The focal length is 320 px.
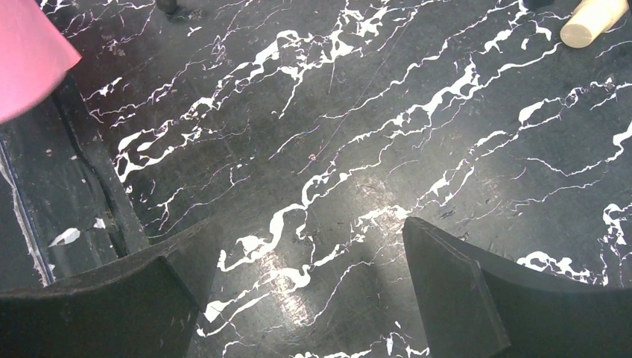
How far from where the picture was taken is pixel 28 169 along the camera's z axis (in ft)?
1.04

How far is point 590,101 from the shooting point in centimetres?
26.9

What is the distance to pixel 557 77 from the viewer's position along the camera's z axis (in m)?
0.28

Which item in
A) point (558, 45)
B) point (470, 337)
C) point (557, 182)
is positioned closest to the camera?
point (470, 337)

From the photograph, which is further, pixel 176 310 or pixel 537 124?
pixel 537 124

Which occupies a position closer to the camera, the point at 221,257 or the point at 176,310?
the point at 176,310

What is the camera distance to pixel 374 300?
10.05 inches

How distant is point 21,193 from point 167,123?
0.518ft

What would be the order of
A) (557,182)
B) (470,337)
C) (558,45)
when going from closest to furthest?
(470,337) → (557,182) → (558,45)

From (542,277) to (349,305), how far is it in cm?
19.7

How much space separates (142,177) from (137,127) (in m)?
0.05

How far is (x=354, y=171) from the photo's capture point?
27.8cm

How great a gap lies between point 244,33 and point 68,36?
0.20m

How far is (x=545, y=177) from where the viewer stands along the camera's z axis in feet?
0.85

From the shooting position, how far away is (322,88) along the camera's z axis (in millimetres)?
297

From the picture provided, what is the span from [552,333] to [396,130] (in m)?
0.24

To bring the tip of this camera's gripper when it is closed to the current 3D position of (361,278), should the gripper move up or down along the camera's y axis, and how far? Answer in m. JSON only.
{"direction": "down", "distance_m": 0.058}

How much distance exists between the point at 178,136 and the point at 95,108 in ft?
0.32

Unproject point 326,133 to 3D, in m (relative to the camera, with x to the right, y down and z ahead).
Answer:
(0.009, -0.044, 0.288)

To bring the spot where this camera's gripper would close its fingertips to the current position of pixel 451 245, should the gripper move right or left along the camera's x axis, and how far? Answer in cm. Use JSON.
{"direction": "right", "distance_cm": 4.5}

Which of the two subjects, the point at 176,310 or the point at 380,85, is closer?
the point at 176,310

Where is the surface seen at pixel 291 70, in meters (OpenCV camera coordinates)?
(-0.024, -0.105, 0.304)

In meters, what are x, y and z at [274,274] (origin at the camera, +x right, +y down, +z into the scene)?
(-0.035, 0.077, 0.268)

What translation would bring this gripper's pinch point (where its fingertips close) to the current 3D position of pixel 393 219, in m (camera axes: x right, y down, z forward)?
(0.066, 0.012, 0.117)

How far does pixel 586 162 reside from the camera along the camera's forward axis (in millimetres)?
259

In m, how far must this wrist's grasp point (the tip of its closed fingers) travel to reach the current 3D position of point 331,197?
0.13

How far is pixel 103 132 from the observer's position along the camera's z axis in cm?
31.3
